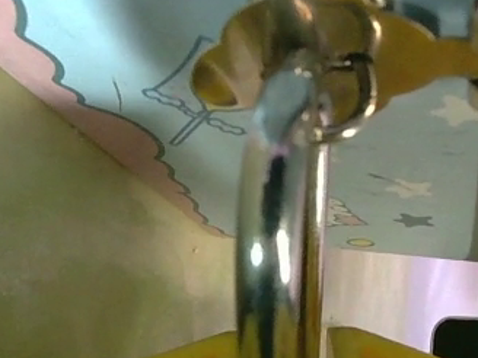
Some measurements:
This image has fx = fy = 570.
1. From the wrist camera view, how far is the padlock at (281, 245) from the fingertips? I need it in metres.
approximately 0.048 metres
